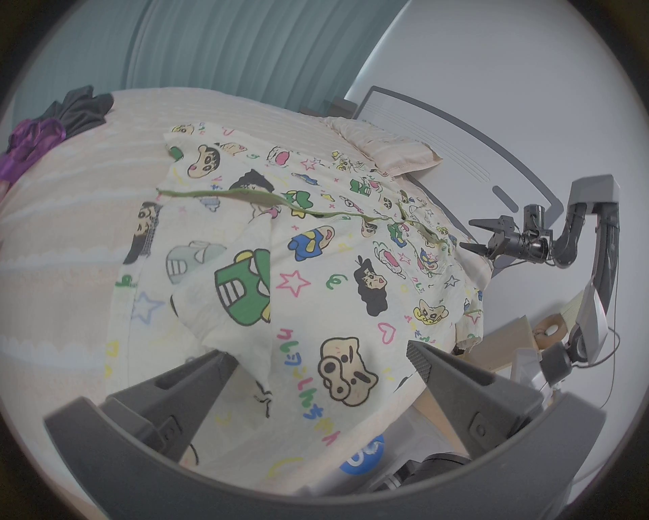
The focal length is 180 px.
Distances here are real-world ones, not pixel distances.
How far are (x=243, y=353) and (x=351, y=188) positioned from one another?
326mm

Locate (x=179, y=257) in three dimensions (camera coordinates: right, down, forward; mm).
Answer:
(-103, -2, 102)

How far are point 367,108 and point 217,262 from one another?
1.585 m

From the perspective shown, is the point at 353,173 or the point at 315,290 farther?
the point at 353,173

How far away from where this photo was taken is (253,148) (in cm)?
25.0

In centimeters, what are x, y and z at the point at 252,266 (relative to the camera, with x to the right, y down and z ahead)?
(-4.8, 0.4, 11.3)

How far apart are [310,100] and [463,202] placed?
1526mm

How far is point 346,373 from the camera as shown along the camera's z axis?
109 millimetres

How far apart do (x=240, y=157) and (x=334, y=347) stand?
274mm

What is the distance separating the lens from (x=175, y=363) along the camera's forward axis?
2.61 inches

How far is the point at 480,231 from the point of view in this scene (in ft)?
2.179

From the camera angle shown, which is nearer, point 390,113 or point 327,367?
point 327,367

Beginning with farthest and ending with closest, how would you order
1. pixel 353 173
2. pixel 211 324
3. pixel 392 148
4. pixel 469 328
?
pixel 392 148
pixel 353 173
pixel 469 328
pixel 211 324

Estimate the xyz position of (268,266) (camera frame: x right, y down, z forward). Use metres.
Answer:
(-0.039, 0.005, 0.121)

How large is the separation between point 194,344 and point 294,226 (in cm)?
13.4

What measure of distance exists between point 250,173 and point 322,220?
0.100 metres

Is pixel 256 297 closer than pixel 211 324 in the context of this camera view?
No

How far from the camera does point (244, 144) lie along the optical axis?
0.799 ft

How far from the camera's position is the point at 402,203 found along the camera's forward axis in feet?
1.328

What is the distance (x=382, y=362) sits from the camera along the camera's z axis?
12.7 centimetres

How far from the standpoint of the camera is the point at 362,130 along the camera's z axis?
823mm

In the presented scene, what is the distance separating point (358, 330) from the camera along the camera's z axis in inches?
5.26

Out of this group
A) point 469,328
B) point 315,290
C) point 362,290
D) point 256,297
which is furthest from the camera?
point 469,328
